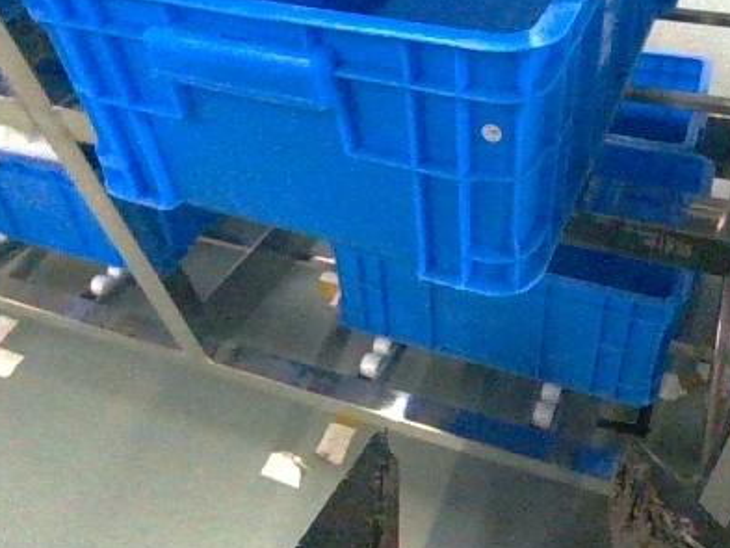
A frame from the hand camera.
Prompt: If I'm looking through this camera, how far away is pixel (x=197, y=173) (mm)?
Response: Maybe 487 mm.

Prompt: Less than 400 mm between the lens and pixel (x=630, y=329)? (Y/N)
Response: N

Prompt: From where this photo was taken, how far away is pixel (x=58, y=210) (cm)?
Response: It's roughly 110.0 cm from the lens.

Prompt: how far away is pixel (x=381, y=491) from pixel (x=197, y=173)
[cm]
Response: 42.7 cm

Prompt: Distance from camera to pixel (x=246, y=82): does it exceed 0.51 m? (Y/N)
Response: N

